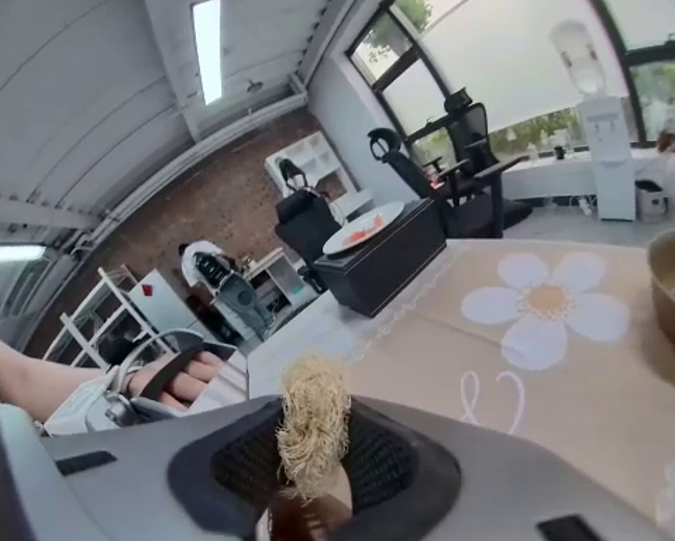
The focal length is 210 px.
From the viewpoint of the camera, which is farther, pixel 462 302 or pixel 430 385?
pixel 462 302

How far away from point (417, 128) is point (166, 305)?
3882 mm

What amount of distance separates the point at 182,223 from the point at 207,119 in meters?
1.486

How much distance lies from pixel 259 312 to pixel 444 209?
2.260 m

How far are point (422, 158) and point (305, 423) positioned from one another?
11.169ft

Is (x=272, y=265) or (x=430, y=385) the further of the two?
(x=272, y=265)

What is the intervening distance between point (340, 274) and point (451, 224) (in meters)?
1.040

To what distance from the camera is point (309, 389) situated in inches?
3.16

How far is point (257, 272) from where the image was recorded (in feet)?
8.760

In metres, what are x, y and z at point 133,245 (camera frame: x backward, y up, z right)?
(-2.291, 0.430, -2.902)

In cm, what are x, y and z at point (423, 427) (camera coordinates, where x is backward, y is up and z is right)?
(-6.1, -5.4, 3.1)

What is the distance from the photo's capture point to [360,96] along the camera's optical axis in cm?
239.1

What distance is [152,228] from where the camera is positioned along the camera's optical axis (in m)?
2.406

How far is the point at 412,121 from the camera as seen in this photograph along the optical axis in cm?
249.3

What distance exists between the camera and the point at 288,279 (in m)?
2.878

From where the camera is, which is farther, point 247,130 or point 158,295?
point 247,130

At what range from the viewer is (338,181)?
11.227 ft

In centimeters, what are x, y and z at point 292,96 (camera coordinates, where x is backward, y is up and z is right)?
(-276.7, 268.2, -63.1)

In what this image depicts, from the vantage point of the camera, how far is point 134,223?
2.276 m

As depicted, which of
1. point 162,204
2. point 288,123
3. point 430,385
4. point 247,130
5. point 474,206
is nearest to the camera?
point 430,385

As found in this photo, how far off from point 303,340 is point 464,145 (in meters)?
2.254

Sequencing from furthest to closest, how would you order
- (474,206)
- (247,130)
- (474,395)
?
(247,130)
(474,206)
(474,395)

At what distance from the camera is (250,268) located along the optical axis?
277.4 centimetres
